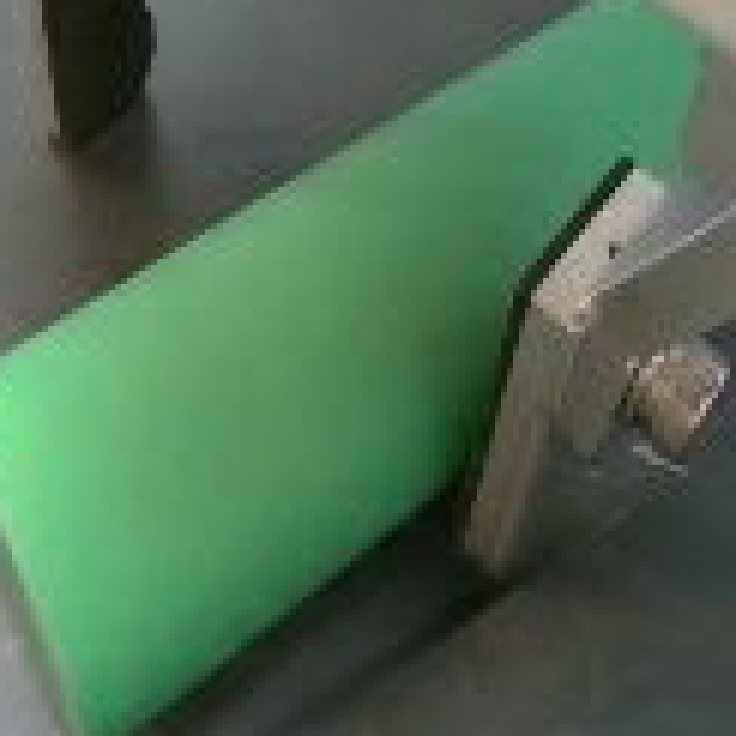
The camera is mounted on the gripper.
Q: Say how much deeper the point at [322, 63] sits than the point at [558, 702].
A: It's 7.5 cm farther away.
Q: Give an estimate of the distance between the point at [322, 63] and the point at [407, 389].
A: It's about 7.5 cm.
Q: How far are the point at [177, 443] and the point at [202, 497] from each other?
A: About 0.6 cm.
